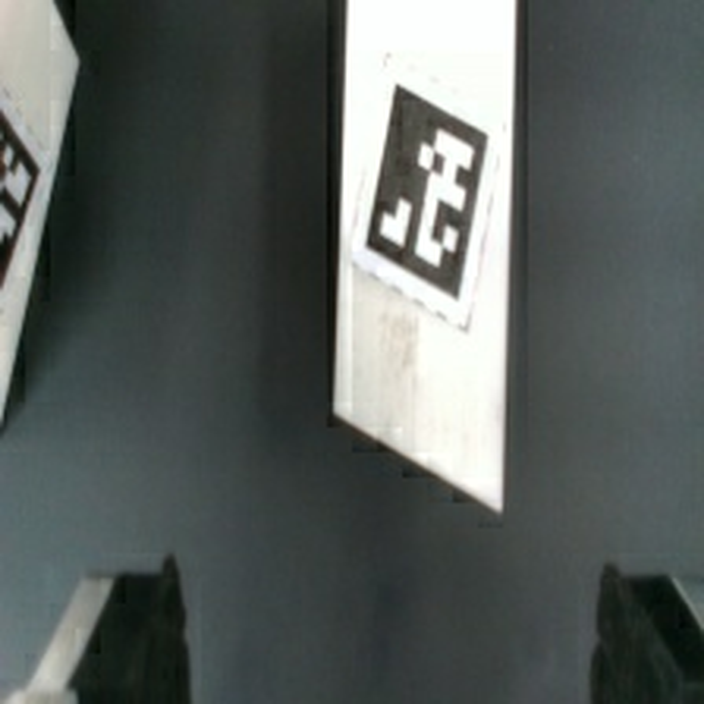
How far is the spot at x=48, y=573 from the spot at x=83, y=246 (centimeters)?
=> 5.0 cm
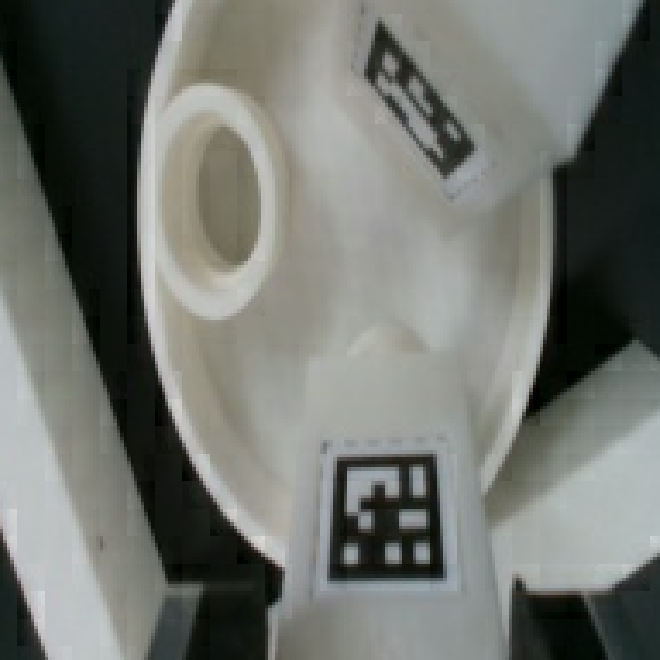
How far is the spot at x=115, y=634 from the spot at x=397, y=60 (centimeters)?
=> 11.8 cm
